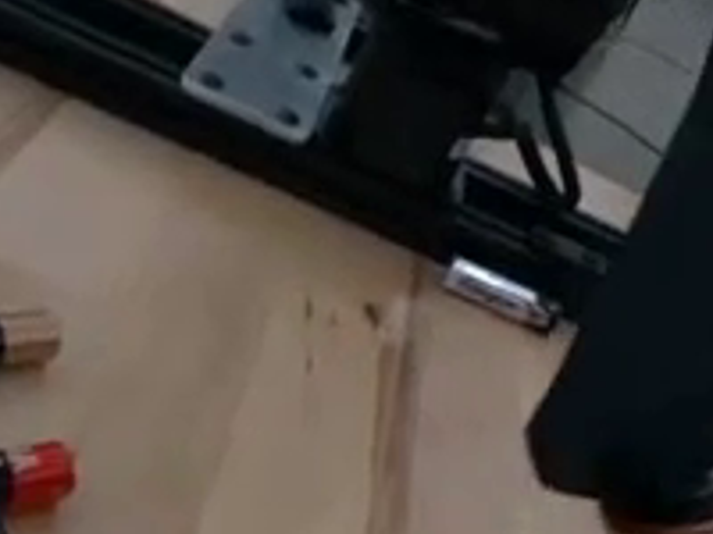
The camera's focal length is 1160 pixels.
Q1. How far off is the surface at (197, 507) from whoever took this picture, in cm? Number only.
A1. 31.5

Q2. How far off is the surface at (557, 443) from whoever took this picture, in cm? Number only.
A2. 7.0

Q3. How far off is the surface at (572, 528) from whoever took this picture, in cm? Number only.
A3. 37.0

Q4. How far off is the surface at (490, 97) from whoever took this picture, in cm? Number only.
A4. 46.1

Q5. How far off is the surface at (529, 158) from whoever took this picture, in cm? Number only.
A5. 51.0

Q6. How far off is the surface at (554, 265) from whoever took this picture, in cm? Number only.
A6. 48.3

